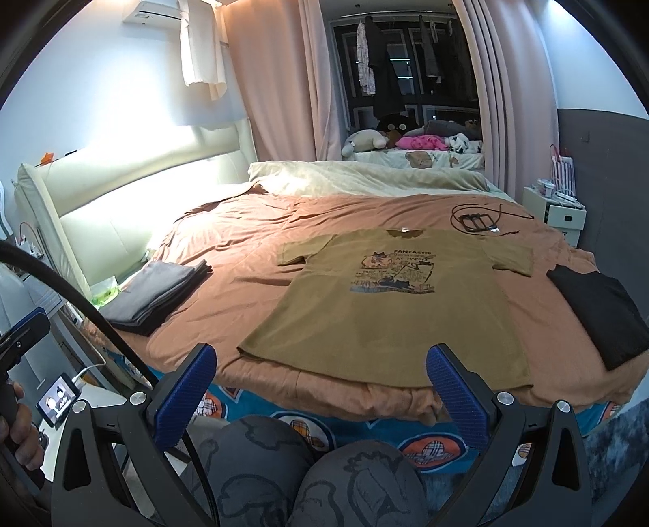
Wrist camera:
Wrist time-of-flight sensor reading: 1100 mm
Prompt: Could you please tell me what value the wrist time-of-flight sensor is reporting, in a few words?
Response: 1100 mm

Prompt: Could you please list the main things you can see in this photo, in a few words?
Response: Bed, clothes, curtains, plush toys, nightstand, phone

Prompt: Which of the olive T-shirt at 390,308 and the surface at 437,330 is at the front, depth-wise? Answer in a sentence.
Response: The nearer one is the surface at 437,330.

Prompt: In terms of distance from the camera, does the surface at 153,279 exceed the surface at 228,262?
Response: no

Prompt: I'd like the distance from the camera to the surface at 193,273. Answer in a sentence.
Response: I'd say 26.9 inches.

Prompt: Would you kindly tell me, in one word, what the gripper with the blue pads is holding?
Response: Nothing

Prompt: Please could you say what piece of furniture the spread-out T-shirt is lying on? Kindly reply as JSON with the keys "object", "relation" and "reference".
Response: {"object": "T-shirt", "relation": "on", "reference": "bed"}

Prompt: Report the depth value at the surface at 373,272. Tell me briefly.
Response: About 24.4 inches from the camera.

